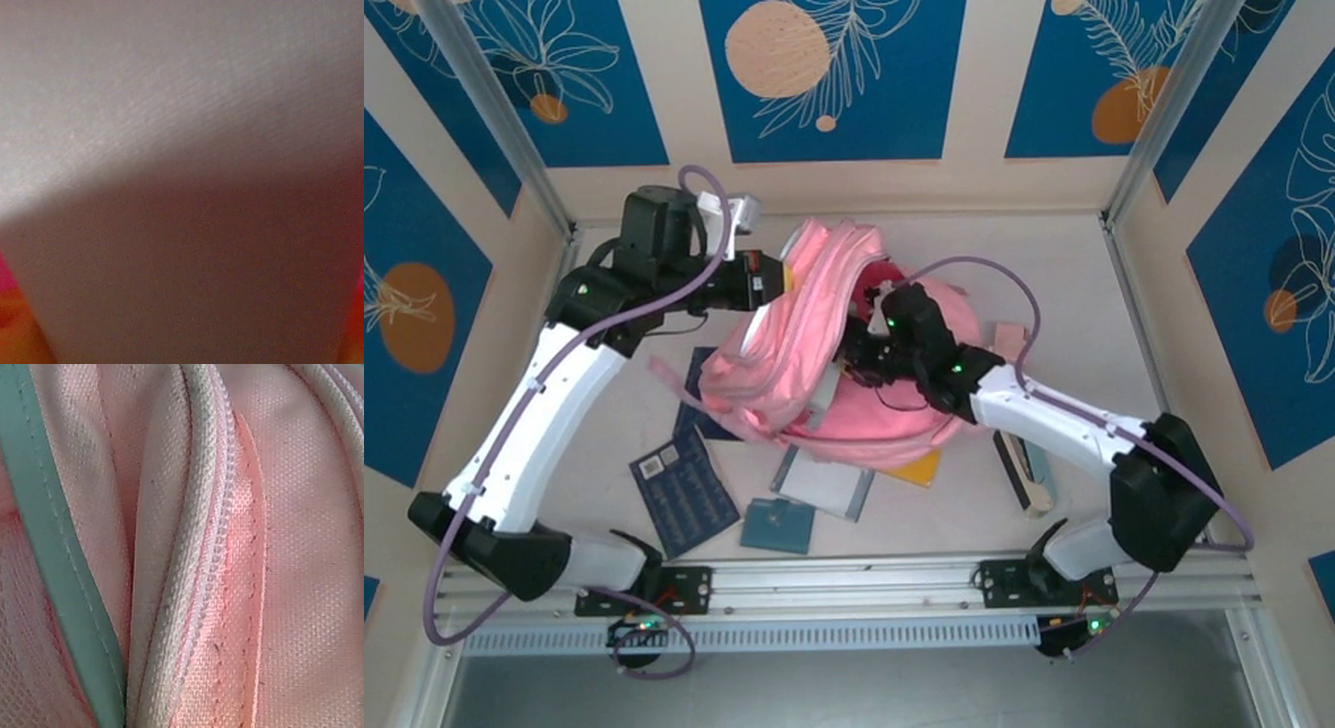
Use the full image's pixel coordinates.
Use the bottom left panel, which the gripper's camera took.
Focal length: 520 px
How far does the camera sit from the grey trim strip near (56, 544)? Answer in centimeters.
9
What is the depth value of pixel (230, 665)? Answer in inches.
4
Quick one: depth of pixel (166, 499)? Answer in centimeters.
9
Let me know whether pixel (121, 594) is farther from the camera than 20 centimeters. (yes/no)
no
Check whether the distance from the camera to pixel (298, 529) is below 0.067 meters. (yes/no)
no
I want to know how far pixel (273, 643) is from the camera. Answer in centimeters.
11
